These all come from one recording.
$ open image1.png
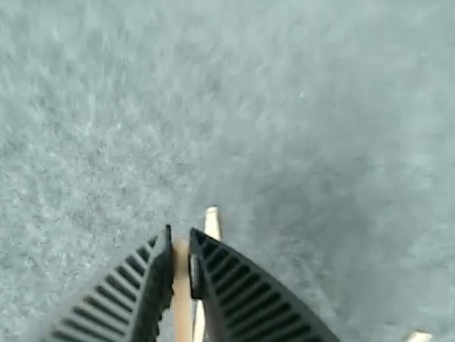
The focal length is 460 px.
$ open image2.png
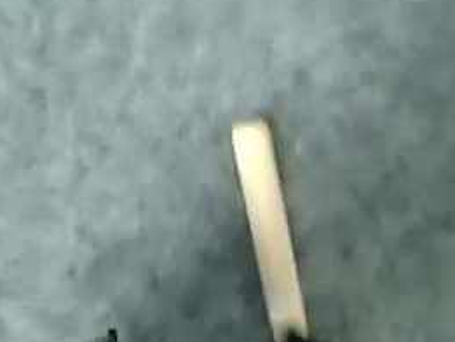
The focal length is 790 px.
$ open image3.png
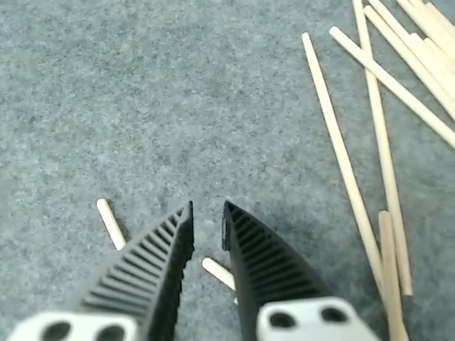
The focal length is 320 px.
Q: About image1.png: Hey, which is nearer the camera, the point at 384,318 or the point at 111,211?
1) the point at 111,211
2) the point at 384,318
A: 1)
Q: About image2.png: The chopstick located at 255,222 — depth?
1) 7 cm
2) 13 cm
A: 2)
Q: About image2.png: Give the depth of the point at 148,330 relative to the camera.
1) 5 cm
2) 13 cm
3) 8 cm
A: 2)
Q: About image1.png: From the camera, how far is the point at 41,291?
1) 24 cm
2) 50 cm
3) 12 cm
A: 1)
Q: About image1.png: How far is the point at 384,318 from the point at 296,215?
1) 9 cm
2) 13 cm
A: 1)
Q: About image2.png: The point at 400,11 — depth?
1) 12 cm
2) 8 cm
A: 1)
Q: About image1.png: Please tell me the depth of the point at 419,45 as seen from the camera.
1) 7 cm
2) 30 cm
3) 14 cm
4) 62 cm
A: 2)
